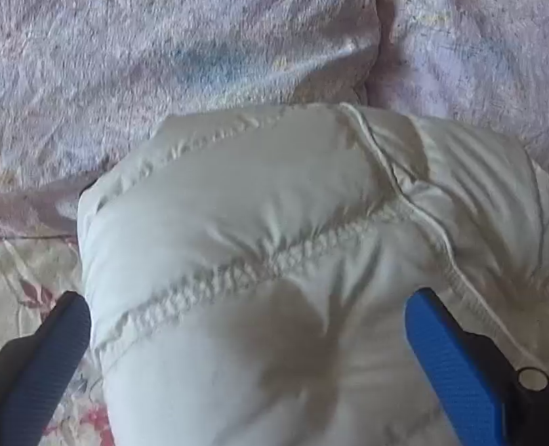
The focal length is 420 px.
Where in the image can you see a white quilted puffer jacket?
(306,318)

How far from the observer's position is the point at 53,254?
298mm

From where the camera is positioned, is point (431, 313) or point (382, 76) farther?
point (382, 76)

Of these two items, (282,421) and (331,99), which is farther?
(331,99)

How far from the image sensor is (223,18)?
11.15 inches

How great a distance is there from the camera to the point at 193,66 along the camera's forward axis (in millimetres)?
295

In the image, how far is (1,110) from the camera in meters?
0.272

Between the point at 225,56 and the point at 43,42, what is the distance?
0.486 ft

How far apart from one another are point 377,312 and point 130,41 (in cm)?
25.5

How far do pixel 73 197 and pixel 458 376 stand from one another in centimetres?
29.6

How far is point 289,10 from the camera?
29.0 centimetres

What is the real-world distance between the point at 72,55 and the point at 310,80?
0.187 m

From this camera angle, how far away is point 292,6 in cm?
29.0

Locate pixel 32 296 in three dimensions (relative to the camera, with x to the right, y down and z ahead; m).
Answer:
(-0.177, 0.058, 0.268)

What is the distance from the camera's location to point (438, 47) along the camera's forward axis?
1.120 ft

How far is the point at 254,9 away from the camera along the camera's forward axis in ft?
0.936

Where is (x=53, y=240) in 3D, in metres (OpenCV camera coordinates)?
(-0.179, 0.018, 0.307)

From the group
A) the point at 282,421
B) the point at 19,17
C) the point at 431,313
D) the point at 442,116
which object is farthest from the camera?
the point at 442,116
